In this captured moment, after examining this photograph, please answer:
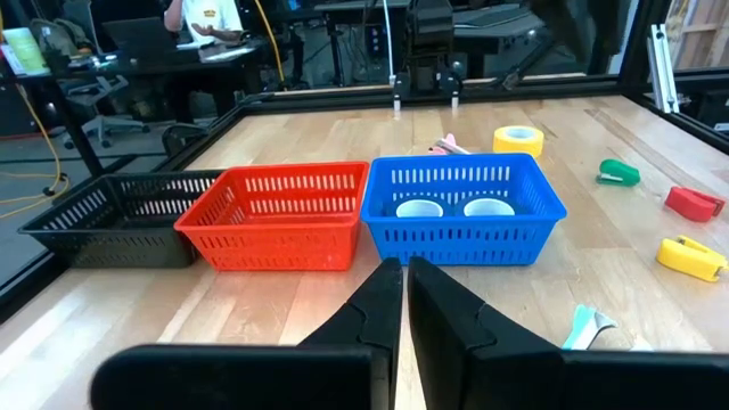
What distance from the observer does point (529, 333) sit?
0.06 metres

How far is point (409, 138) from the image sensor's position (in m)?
0.57

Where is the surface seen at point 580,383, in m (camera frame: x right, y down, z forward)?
(0.020, 0.017, 0.035)

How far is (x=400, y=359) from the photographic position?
244 mm

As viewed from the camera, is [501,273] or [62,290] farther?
[62,290]

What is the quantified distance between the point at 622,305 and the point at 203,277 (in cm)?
34.1

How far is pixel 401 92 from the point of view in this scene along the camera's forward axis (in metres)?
0.70

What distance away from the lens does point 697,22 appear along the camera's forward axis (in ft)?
8.53

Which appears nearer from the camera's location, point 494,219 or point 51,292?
point 494,219

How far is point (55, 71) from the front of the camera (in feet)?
6.49

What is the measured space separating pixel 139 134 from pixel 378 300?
13.424ft

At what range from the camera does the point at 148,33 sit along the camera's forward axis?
187.7 cm

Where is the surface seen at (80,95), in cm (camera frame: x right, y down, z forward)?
(-248.1, -98.3, 314.4)

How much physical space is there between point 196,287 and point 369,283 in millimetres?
284

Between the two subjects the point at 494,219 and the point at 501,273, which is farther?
the point at 501,273

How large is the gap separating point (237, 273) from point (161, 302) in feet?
0.21

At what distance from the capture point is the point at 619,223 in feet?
1.14
